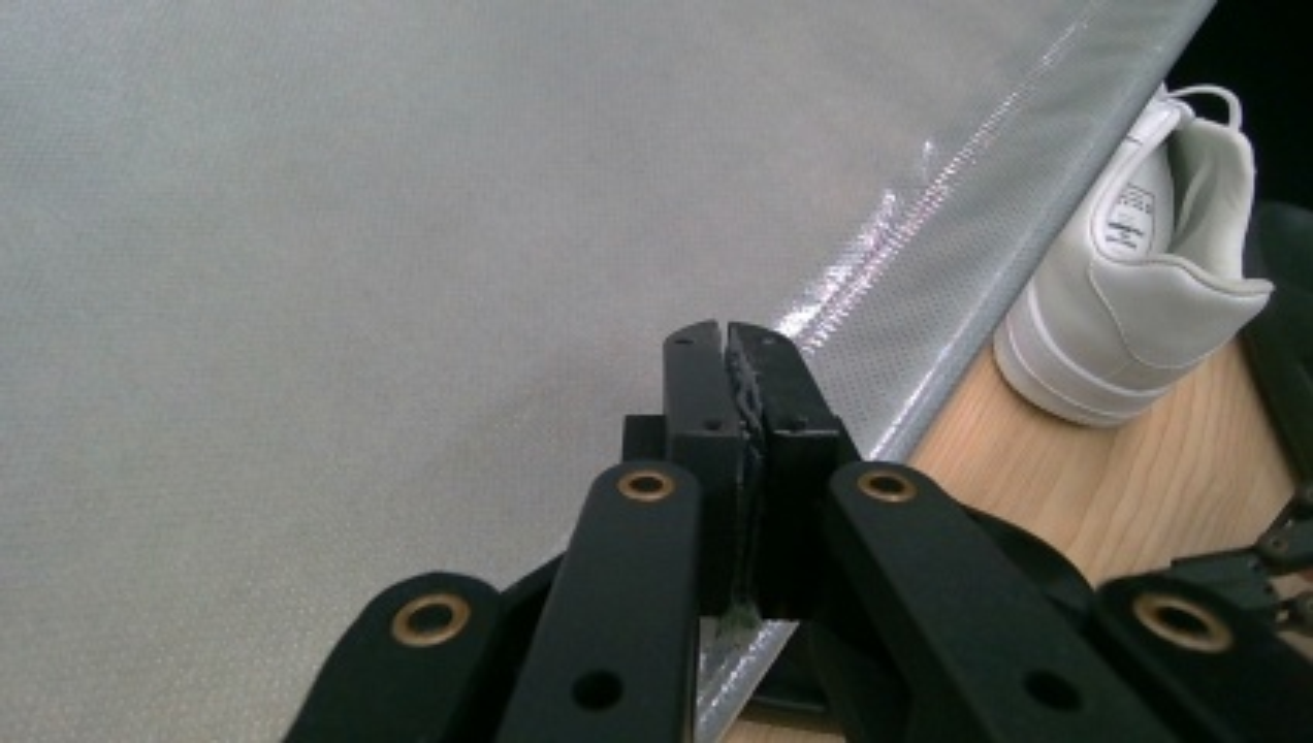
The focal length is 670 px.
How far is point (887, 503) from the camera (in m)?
0.070
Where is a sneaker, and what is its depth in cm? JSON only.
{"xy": [1138, 298], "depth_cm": 28.5}
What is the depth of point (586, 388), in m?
0.132
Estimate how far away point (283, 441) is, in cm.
11.4
